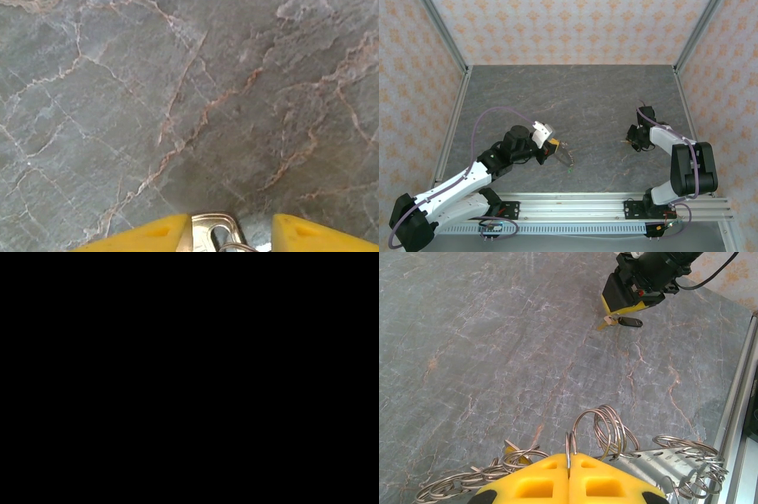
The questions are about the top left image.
Q: In the tool frame, what's the up-or-down component of the offset to the small silver key at (208,248) from the tool axis? Report lengths in m. Answer in a sentence.
A: To line the gripper up with the small silver key at (208,248) in its own frame, it must move 0.013 m down.
Q: At what distance from the camera does the small silver key at (208,248) appear? Report lengths in m. Answer in a sentence.
A: In camera coordinates, the small silver key at (208,248) has a depth of 0.104 m.
Q: I need to line up with the small silver key at (208,248). How far sideways? Report lengths in m. Answer in a sentence.
A: Measured left/right from the fingertips, the small silver key at (208,248) sits 0.007 m left.
